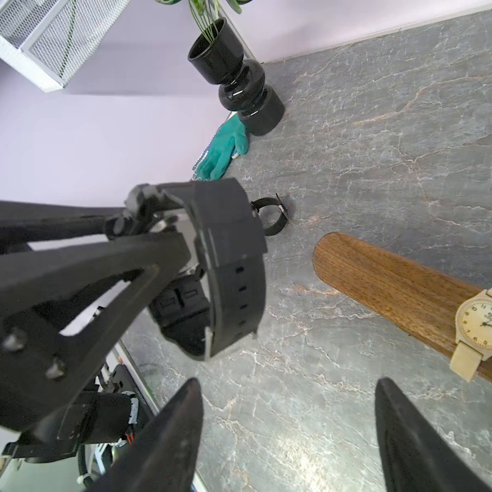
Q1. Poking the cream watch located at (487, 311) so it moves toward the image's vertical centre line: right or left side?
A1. right

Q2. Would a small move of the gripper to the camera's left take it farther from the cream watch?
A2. yes

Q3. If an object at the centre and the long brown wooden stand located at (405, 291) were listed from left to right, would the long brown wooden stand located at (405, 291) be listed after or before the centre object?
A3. after

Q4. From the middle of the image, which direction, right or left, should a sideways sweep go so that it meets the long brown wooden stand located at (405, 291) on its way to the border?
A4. right

